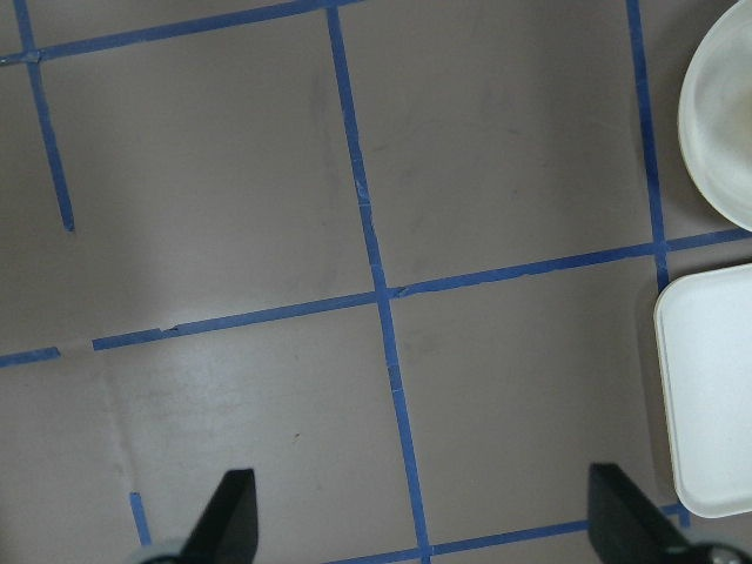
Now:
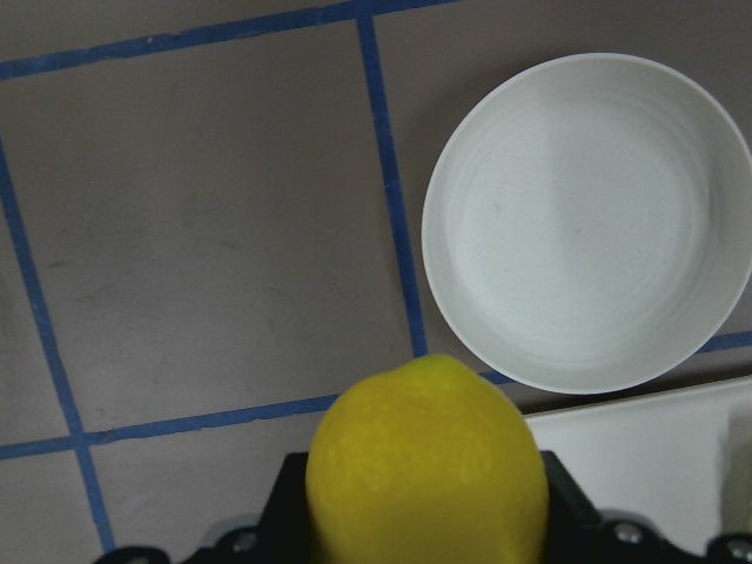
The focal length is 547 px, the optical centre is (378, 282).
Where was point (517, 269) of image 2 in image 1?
[736, 148]
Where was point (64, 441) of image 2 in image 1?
[369, 295]
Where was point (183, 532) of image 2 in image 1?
[459, 372]
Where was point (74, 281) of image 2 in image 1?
[391, 162]
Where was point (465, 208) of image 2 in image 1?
[699, 99]
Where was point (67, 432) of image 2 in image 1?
[373, 288]
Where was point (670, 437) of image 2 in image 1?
out of view
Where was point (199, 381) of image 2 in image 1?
[481, 243]
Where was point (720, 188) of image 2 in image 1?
out of view
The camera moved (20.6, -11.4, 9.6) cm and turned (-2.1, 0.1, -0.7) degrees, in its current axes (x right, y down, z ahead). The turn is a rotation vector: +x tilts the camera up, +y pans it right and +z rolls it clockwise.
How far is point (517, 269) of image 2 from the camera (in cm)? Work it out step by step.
In image 1: (736, 148)
Lens distortion: small
Corrected for the turn = (736, 148) rotated by (2.1, -0.1, 0.7) degrees = (740, 131)
Parallax in x = 740 - 517 = 223 px
Pixels from centre = 740 - 378 = 362 px
Depth = (focal length * move right - pixels from centre * move ahead) / parallax = (547 * 20.6 - 362 * 9.6) / 223 = (11268.2 - 3475.2) / 223 = 7793 / 223 = 34.9 cm
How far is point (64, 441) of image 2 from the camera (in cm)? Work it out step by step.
In image 1: (369, 295)
Lens distortion: small
Corrected for the turn = (369, 295) rotated by (2.1, -0.1, 0.7) degrees = (368, 275)
Parallax in x = 368 - 64 = 304 px
Pixels from centre = 368 - 378 = -10 px
Depth = (focal length * move right - pixels from centre * move ahead) / parallax = (547 * 20.6 - (-10) * 9.6) / 304 = (11268.2 - (-96)) / 304 = 11364.2 / 304 = 37.4 cm
